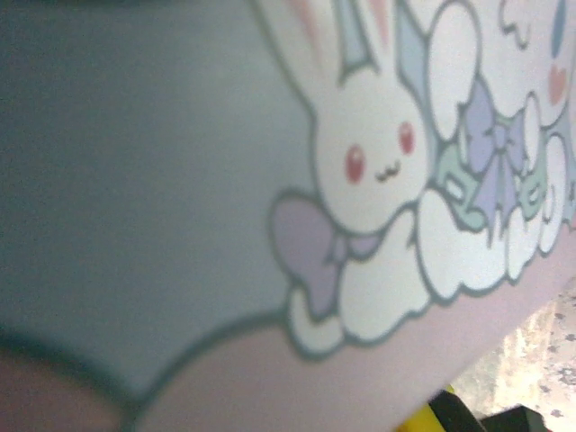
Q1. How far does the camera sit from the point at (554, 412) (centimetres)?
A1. 51.9

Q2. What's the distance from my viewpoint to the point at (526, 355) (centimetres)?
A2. 40.1

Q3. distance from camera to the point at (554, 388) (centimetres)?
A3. 52.4

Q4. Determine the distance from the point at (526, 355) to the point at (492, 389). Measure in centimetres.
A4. 11.2

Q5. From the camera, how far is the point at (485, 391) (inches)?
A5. 12.2

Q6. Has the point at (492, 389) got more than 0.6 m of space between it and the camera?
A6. no

